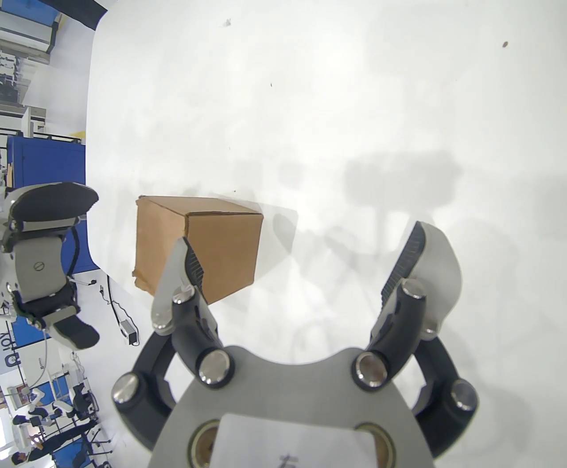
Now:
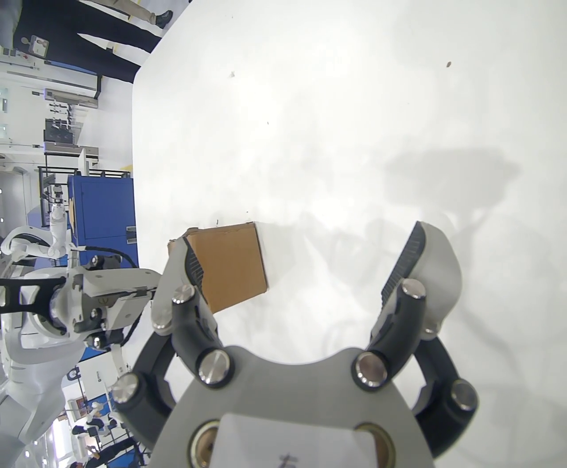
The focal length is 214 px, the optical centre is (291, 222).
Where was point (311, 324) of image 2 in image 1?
[301, 322]
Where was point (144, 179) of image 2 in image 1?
[99, 145]
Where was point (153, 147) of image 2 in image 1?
[113, 108]
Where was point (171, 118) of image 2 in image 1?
[139, 74]
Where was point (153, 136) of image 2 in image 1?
[115, 95]
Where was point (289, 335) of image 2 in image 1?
[272, 333]
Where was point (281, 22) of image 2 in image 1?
out of view
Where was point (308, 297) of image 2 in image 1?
[299, 292]
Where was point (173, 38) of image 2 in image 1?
out of view
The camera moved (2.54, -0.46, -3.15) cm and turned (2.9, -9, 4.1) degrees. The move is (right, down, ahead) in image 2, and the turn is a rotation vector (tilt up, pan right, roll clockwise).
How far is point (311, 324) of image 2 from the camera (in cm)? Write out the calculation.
Same point in image 1: (301, 322)
Lens distortion: small
Without the rotation = (301, 322) rotated by (-2.9, 9, -4.1) degrees = (344, 336)
Parallax in x = 344 − 311 = 33 px
Pixels from centre = 344 − 291 = 53 px
Depth = (focal length × move right − pixels from centre × move ahead) ÷ parallax = (214 × 2.54 − 53 × (-3.15)) ÷ 33 = (543.56 − (-166.95)) ÷ 33 = 710.51 ÷ 33 = 21.5 cm
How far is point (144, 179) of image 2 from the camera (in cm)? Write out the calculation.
Same point in image 1: (99, 145)
Lens distortion: too large to triangulate
Depth ≈ 55.4 cm
